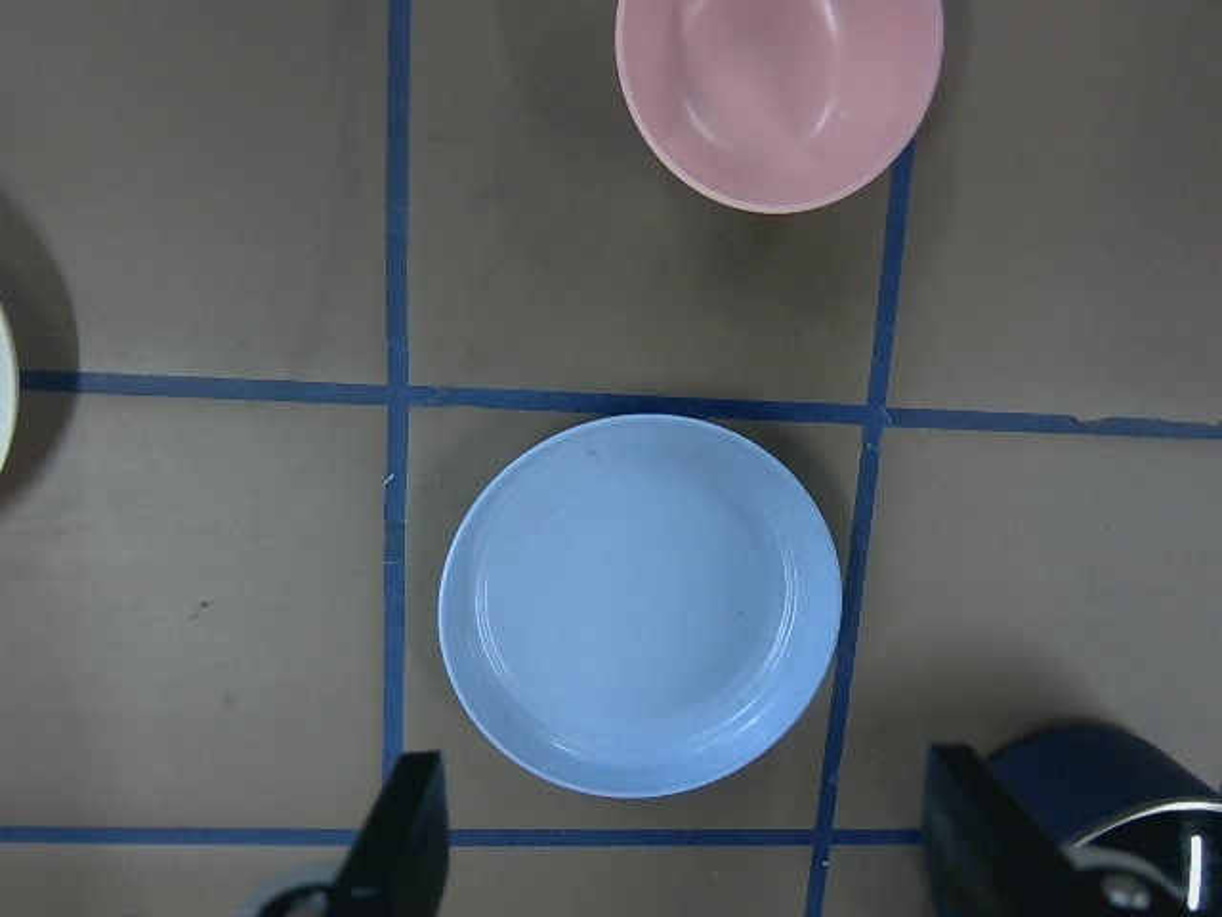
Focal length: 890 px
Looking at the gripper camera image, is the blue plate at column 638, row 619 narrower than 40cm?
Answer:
Yes
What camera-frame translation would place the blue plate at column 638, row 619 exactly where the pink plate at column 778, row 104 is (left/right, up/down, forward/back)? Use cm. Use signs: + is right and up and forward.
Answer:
(+6.3, +24.7, -5.4)
